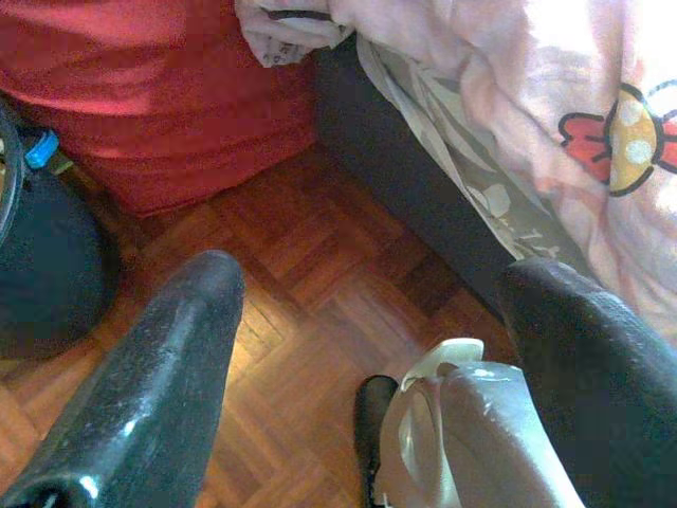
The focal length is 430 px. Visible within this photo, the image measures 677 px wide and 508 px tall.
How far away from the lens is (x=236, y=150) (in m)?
0.63

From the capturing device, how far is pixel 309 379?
0.61m

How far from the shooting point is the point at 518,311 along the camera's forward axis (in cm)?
9.4

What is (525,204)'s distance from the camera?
16.06 inches

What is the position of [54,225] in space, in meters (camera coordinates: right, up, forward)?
(-0.287, 0.026, 0.433)

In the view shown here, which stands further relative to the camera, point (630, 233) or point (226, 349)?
point (630, 233)

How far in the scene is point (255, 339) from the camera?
62.9 centimetres

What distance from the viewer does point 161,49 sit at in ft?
1.45

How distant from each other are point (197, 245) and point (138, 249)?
91 millimetres

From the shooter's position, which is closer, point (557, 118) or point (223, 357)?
point (223, 357)

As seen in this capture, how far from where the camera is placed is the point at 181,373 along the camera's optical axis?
0.06 metres

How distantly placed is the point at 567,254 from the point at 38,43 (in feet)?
1.66

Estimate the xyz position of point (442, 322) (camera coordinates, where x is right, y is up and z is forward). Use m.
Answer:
(0.158, -0.107, 0.645)

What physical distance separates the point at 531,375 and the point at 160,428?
0.236ft

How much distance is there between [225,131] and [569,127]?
0.43 meters

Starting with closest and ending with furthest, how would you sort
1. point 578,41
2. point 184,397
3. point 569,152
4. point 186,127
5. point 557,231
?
point 184,397 < point 578,41 < point 569,152 < point 557,231 < point 186,127

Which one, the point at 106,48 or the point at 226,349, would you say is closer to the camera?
the point at 226,349

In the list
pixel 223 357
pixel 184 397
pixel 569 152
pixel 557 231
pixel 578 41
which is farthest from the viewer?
pixel 557 231

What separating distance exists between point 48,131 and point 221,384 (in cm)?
44.5

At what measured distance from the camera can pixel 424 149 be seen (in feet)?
1.54

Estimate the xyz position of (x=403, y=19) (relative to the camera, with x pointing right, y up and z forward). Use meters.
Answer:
(0.053, 0.186, 0.342)

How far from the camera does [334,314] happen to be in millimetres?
645

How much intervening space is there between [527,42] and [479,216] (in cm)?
21.4
